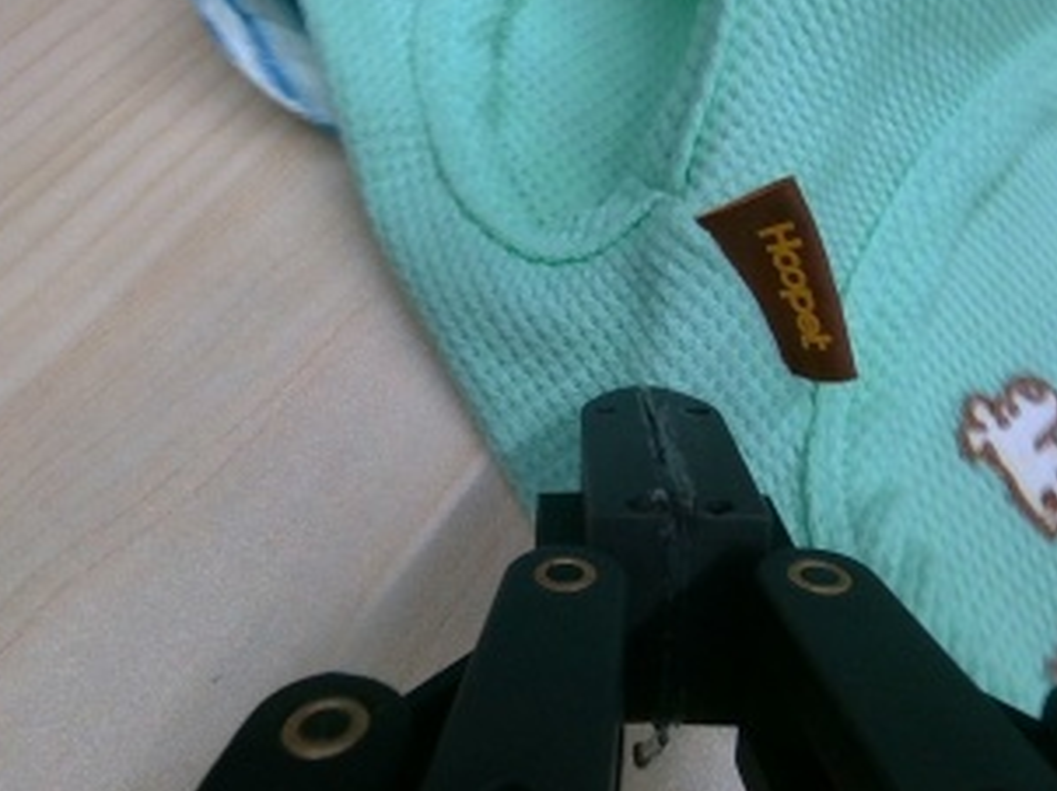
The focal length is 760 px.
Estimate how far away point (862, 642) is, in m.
0.061
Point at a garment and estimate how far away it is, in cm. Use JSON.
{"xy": [1044, 145], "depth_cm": 13.2}
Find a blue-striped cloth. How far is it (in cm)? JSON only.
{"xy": [246, 19], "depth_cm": 12.9}
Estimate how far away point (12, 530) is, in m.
0.106
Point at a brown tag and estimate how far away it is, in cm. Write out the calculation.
Pixel: (761, 225)
Opposite edges: (746, 198), (836, 380)
Span in the image = √((836 - 746)² + (380 - 198)²) = 203 px
Physical span ≈ 2.6 cm
Distance from the camera = focal length × physical span / span in the image = 760 × 2.6 / 203 = 9.7 cm
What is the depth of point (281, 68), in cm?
12.6
